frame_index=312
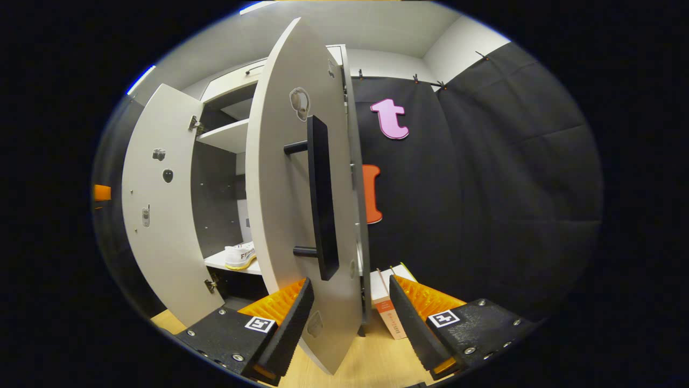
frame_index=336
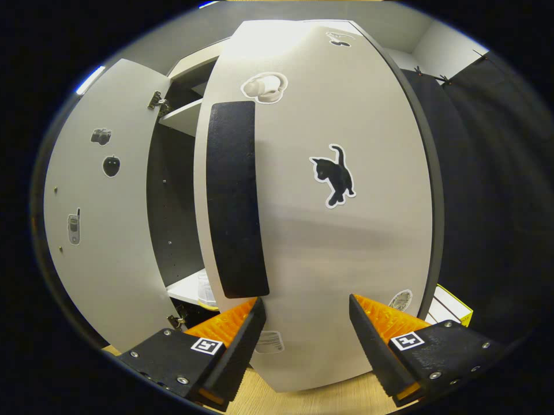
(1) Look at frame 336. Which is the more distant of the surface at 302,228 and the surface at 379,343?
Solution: The surface at 302,228.
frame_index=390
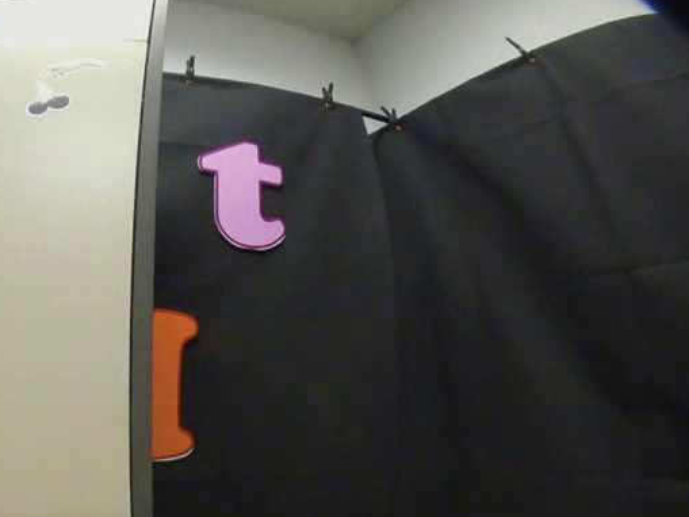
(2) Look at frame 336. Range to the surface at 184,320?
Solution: 13.3 inches.
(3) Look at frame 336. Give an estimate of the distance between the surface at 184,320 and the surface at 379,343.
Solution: 18.7 inches.
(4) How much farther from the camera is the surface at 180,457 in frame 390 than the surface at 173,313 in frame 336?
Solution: 10.8 inches.
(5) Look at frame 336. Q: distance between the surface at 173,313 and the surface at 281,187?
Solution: 17.3 inches.
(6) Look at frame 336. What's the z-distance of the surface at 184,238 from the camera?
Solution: 17.8 inches.
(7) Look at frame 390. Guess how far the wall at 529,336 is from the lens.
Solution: 30.6 inches.
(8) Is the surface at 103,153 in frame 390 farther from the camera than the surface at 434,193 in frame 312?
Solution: No.
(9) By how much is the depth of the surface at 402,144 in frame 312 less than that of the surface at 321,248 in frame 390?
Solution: 6.6 inches.
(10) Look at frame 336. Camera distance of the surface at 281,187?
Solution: 5.7 inches.
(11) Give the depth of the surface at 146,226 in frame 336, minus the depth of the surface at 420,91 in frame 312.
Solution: -17.3 inches.
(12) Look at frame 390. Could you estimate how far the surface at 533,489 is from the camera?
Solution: 25.5 inches.
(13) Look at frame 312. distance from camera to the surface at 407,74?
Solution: 31.9 inches.
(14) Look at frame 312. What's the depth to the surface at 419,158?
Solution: 28.8 inches.
